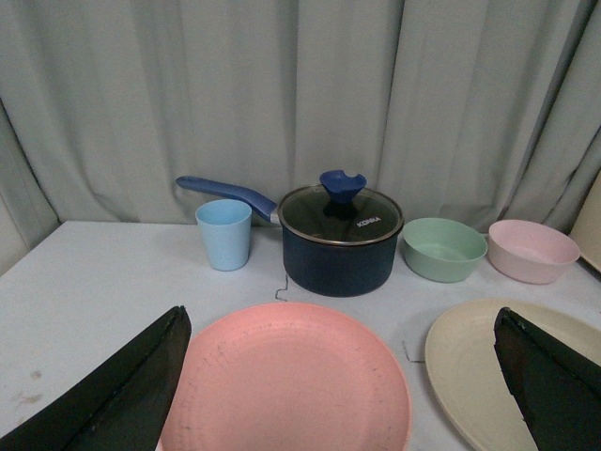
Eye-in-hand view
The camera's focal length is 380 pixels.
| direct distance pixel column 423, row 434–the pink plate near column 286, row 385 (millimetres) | 136 |
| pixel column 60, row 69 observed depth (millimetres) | 499 |
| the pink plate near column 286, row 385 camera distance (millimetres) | 381 |
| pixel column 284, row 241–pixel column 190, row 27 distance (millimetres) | 293 |
